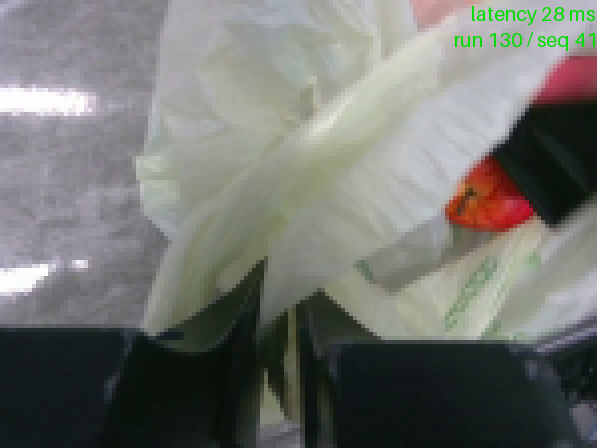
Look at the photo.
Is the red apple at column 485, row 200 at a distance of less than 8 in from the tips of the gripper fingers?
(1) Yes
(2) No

1

